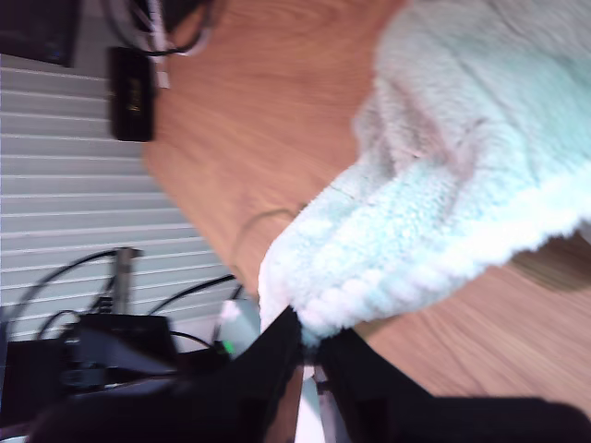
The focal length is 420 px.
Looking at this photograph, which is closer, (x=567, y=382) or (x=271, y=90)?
(x=567, y=382)

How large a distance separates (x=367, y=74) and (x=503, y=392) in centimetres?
20.2

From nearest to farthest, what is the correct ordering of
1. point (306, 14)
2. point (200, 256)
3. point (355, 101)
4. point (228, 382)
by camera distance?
point (228, 382) → point (355, 101) → point (306, 14) → point (200, 256)

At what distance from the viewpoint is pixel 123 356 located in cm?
24.6

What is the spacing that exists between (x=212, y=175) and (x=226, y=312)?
173 millimetres

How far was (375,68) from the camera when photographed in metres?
0.268

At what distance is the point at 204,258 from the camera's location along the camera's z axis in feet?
3.423

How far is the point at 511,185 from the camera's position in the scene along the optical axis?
0.449 ft

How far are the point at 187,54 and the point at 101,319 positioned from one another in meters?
0.434

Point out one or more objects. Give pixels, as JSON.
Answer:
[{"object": "towel", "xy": [443, 185]}]

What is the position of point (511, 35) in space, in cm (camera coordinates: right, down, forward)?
(9.2, -8.3, 18.4)

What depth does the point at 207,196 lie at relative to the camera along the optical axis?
21.93 inches

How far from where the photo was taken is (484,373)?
0.212m

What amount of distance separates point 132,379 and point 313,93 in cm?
23.9

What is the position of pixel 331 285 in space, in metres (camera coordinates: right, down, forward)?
(0.008, 0.017, 0.112)

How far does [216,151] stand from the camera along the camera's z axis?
0.517 m

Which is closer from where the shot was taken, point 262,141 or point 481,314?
point 481,314

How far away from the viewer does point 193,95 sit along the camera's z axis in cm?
57.6
